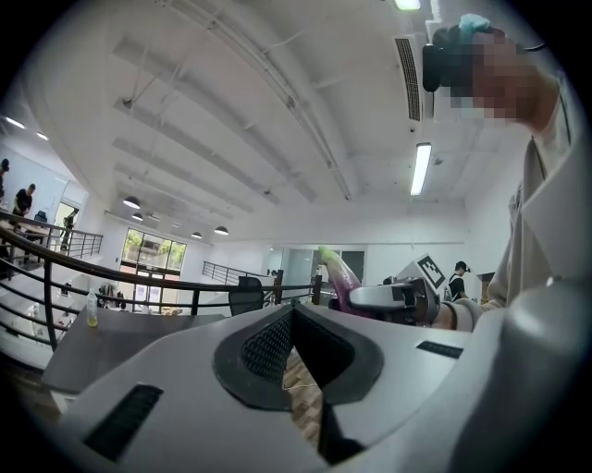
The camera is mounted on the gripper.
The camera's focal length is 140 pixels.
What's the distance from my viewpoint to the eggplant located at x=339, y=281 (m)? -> 0.2 meters
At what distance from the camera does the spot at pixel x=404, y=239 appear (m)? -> 2.7 meters
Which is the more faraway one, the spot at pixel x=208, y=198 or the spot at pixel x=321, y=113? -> The spot at pixel x=208, y=198
